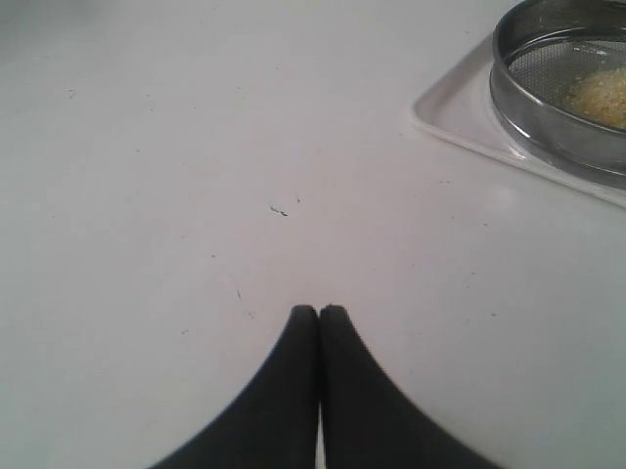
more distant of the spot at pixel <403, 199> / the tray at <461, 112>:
tray at <461, 112>
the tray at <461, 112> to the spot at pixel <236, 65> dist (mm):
218
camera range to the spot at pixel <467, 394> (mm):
224
